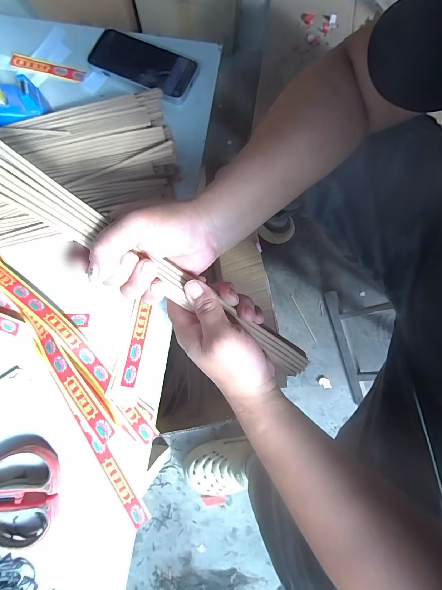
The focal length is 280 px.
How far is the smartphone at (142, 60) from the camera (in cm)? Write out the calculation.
Opposite edges: (94, 45), (191, 83)
Physical size parallel to the image plane ≈ 15.9 cm
Apparent size = √((191 - 94)² + (83 - 45)²) = 104 px
Depth = focal length · physical size / apparent size = 280 · 15.9 / 104 = 42.8 cm
